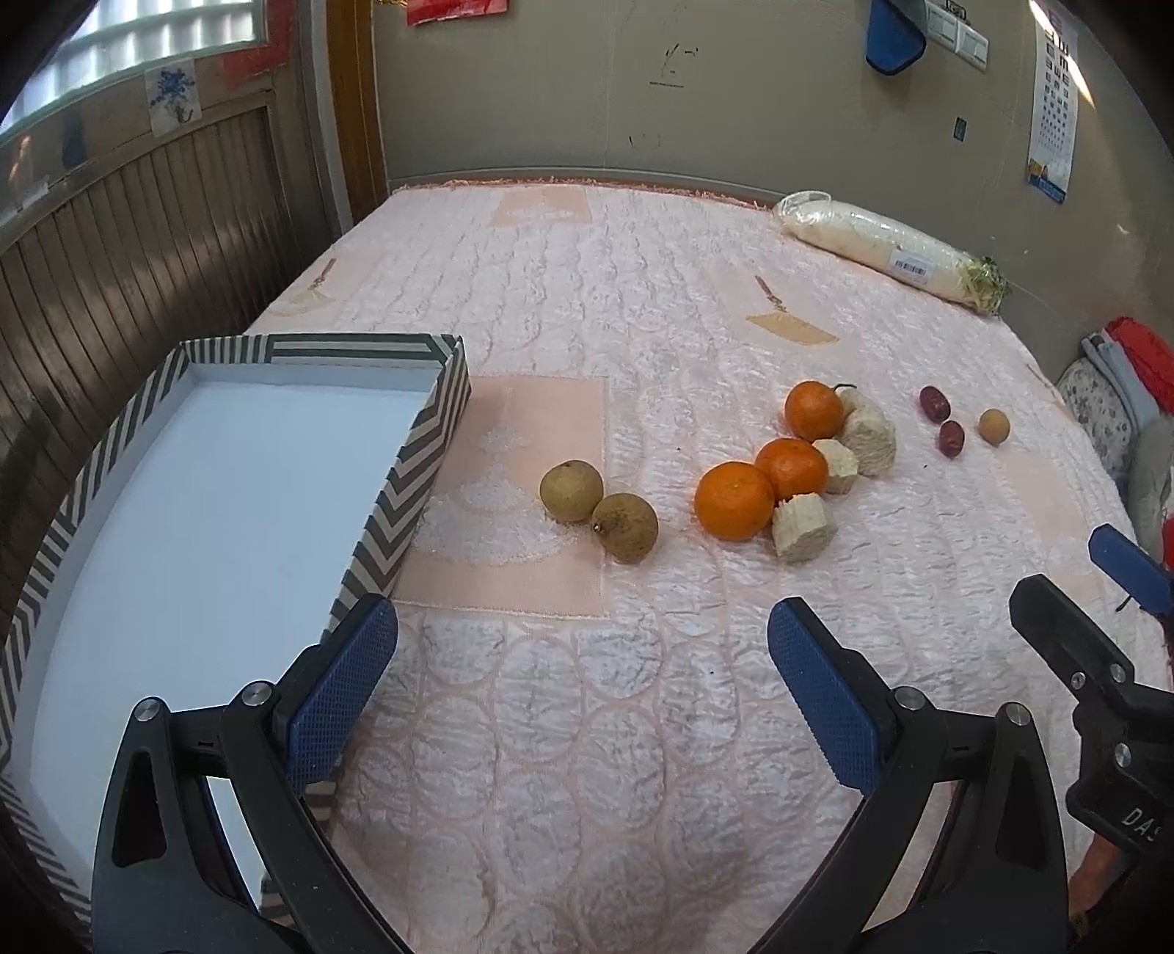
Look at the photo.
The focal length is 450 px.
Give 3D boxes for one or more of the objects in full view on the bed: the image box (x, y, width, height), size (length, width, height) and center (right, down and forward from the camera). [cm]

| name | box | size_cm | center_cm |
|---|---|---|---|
| white yam piece | [772, 494, 64, 70] | [2.4, 1.8, 2.5] | [8.7, 2.2, 17.0] |
| brown kiwi fruit | [591, 493, 68, 71] | [2.4, 1.8, 2.1] | [1.4, 2.1, 16.9] |
| brown kiwi fruit | [539, 460, 65, 63] | [2.1, 2.0, 2.1] | [-0.6, 0.9, 17.7] |

